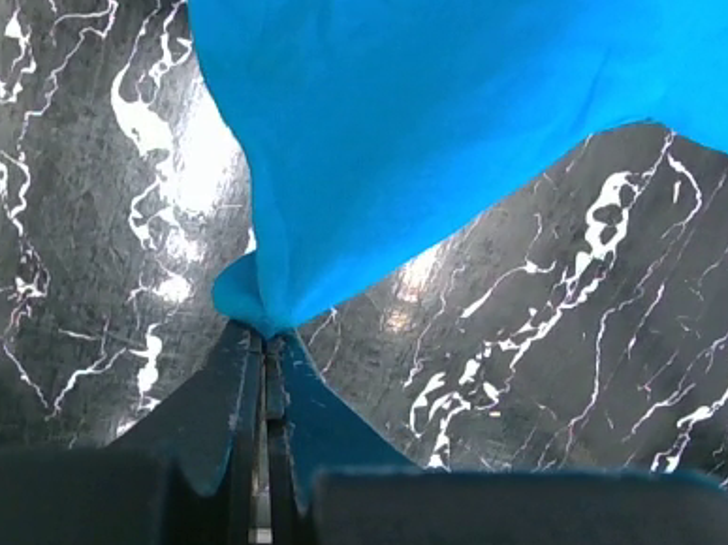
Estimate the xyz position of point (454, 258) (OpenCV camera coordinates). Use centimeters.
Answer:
(4.0, -0.7, 33.9)

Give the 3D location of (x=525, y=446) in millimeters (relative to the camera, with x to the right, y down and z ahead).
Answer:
(87, 94, 416)

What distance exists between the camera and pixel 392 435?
1.248 feet

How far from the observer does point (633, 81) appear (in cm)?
31.0

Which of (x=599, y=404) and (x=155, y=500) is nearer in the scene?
(x=155, y=500)

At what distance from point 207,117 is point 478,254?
141 mm

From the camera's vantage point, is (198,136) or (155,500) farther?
(198,136)

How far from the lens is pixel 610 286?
37.8 centimetres

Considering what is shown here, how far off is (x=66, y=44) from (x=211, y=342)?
140 millimetres

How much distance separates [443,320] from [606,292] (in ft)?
0.285

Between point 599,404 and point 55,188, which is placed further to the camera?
point 599,404

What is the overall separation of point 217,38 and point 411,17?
2.81 inches

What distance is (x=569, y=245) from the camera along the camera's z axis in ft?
1.171

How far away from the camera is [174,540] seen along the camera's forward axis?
0.044m

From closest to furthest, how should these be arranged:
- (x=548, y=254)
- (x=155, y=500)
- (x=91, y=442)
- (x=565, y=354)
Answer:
(x=155, y=500) → (x=91, y=442) → (x=548, y=254) → (x=565, y=354)

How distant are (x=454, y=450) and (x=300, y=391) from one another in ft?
1.031

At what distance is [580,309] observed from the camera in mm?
379

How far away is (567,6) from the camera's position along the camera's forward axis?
28.5 centimetres

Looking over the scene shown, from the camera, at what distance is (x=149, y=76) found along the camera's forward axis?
256mm

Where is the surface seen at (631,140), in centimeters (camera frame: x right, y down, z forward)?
(11.8, -6.0, 33.9)

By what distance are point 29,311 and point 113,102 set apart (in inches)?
3.69

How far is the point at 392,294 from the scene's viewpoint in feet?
1.109

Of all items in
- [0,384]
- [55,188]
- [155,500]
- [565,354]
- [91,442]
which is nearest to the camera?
[155,500]
